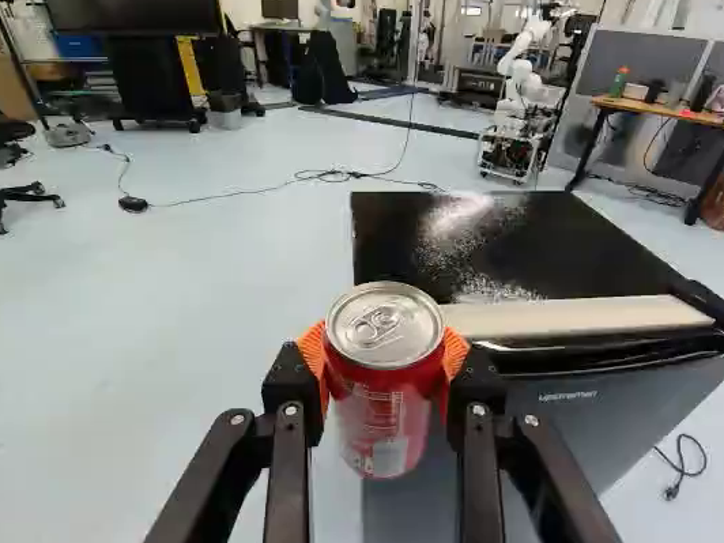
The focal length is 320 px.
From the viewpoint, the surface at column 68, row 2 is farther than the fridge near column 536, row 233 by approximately 2.50 metres.
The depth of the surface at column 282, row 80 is 6.51 metres.
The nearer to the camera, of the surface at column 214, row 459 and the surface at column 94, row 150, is the surface at column 214, row 459.
